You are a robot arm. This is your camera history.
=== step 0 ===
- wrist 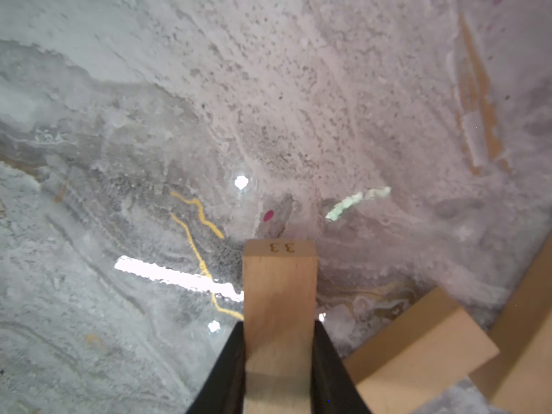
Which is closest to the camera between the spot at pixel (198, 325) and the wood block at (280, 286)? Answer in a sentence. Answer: The spot at pixel (198, 325) and the wood block at (280, 286) differ in depth, and the closer of them is the wood block at (280, 286).
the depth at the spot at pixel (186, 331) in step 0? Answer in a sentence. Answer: Looking through the camera, the spot at pixel (186, 331) in step 0 is about 112 millimetres away.
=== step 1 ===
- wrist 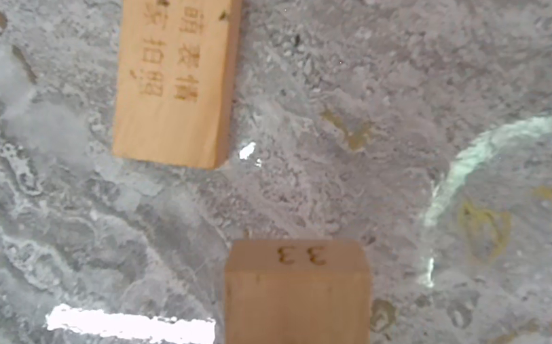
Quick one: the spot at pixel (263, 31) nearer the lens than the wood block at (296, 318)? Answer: no
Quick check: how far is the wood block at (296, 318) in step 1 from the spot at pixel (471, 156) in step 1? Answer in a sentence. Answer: The estimated distance from the spot at pixel (471, 156) in step 1 to the wood block at (296, 318) in step 1 is 65 millimetres.
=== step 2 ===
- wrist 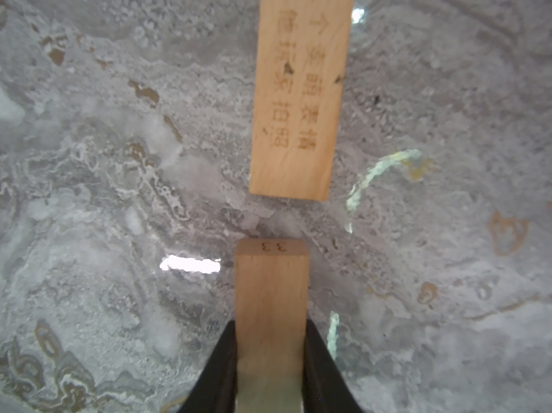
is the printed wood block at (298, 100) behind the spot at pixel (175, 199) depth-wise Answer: no
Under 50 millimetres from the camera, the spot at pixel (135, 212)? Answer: no
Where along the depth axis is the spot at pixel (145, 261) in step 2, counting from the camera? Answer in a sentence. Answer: The depth at the spot at pixel (145, 261) in step 2 is 94 millimetres.
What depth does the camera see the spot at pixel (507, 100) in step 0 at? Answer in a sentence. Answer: The spot at pixel (507, 100) in step 0 sits 82 millimetres from the camera.
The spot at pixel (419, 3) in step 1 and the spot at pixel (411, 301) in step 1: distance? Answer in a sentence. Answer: The distance of the spot at pixel (419, 3) in step 1 from the spot at pixel (411, 301) in step 1 is about 72 millimetres.
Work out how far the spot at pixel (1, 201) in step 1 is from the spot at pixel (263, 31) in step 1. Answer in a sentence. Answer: The distance of the spot at pixel (1, 201) in step 1 from the spot at pixel (263, 31) in step 1 is about 83 millimetres.
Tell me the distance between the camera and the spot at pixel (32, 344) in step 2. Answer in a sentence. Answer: From the lens, the spot at pixel (32, 344) in step 2 is about 104 millimetres away.
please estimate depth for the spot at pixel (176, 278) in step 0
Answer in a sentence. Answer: The z-distance from the camera to the spot at pixel (176, 278) in step 0 is 106 millimetres.
